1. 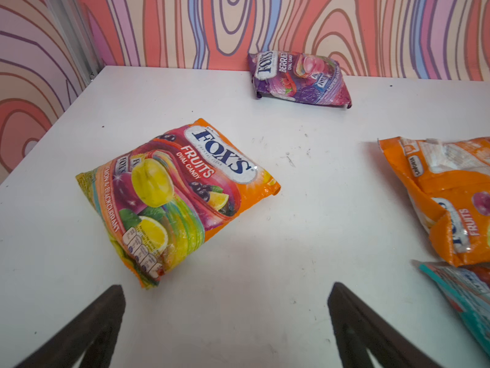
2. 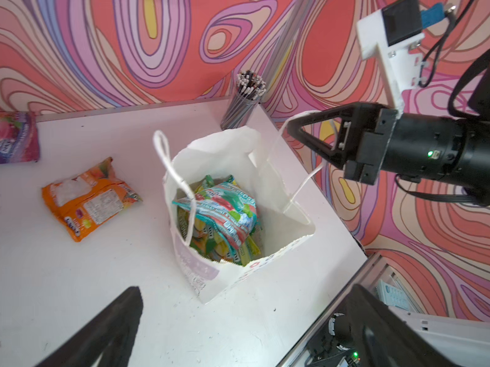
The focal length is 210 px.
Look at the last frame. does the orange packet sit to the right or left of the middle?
Left.
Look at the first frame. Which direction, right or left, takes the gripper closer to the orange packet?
Right.
